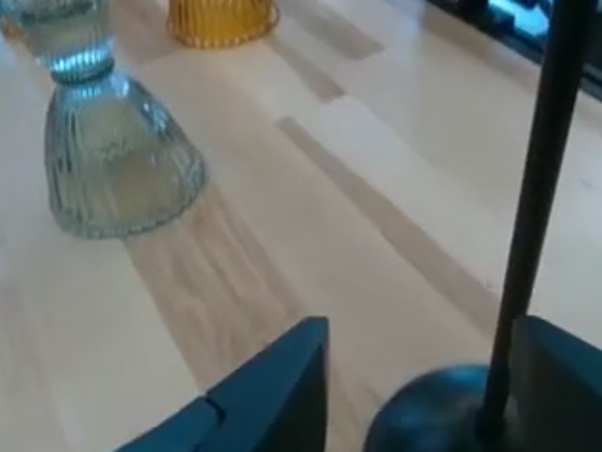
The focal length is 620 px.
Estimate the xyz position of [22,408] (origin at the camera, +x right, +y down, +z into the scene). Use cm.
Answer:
(-9.5, 6.3, 22.3)

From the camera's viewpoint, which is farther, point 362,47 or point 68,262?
point 362,47

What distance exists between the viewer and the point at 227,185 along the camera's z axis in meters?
0.29

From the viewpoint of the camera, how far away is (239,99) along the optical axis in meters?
0.35

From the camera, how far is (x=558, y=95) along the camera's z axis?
8.9 centimetres

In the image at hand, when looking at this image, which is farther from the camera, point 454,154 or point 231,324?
point 454,154

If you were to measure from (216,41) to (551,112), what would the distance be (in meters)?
0.33

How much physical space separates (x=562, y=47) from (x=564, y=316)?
0.520ft

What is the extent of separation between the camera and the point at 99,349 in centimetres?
23.7

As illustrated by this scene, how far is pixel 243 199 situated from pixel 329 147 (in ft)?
0.17

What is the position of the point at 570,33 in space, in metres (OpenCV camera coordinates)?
(0.037, -0.027, 0.083)

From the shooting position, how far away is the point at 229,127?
0.33 meters

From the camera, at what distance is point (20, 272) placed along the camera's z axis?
0.892 feet

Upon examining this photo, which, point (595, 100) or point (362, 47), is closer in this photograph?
point (595, 100)

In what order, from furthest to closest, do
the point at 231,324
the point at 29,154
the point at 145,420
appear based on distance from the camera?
the point at 29,154, the point at 231,324, the point at 145,420

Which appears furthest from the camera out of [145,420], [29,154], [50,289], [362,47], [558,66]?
[362,47]

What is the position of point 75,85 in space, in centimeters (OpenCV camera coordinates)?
(-8.8, -5.5, 25.8)

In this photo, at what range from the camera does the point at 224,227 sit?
0.28 metres

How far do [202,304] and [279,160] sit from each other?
9.0 centimetres

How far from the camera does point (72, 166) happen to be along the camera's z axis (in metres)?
0.27

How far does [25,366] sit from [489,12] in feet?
1.02

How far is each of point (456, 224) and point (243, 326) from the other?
98 millimetres

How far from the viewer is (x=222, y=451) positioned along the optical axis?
0.204ft
